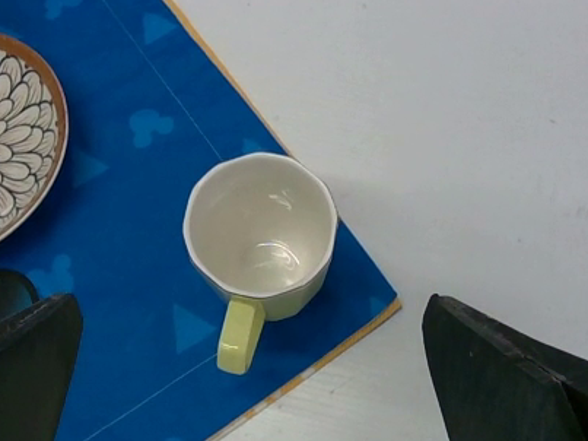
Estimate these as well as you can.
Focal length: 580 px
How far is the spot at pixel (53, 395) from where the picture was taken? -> roughly 12.6cm
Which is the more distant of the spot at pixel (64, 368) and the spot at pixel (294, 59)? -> the spot at pixel (294, 59)
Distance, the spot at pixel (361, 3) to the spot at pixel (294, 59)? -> roughly 7.9cm
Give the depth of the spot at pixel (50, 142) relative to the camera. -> roughly 42.7cm
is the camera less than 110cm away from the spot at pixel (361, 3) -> yes
